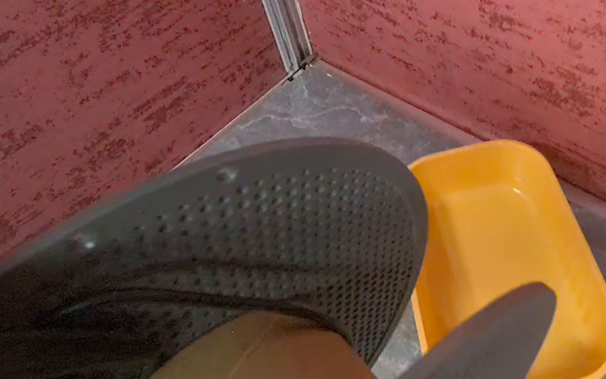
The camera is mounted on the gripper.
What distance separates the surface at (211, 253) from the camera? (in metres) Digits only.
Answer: 0.134
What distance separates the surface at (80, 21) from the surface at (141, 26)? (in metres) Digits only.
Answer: 0.062
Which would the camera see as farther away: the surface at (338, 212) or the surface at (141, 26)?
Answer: surface at (141, 26)
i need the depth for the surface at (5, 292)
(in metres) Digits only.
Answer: 0.112
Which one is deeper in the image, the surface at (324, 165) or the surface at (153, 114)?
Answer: surface at (153, 114)
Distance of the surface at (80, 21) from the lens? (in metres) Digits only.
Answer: 0.600
